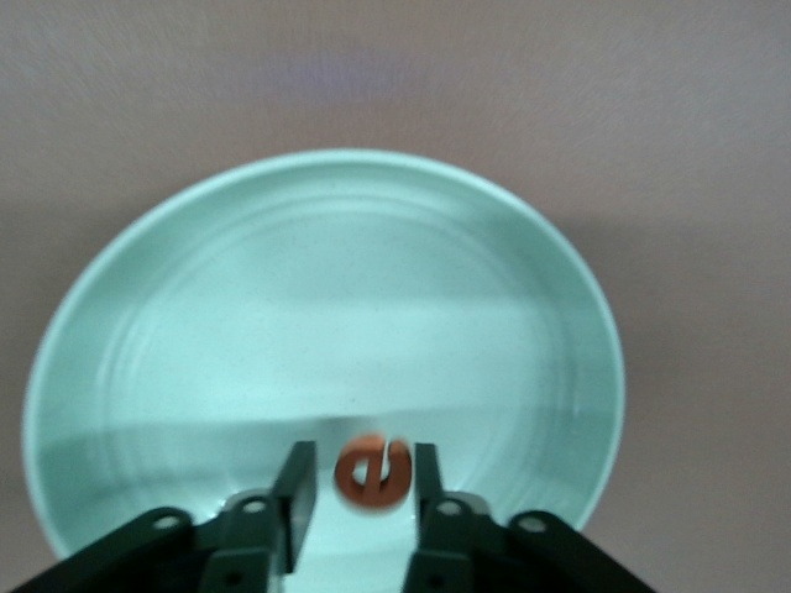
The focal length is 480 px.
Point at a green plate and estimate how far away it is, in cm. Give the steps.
Location: (323, 310)
Endpoints: (32, 371), (623, 371)
Apparent span = 623 - 32 = 591 px
True span ≈ 18.7 cm
Distance = focal length × true span / apparent span = 480 × 18.7 / 591 = 15.2 cm
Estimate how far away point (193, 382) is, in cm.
16.2
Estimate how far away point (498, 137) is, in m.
0.166
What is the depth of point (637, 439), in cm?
21.2
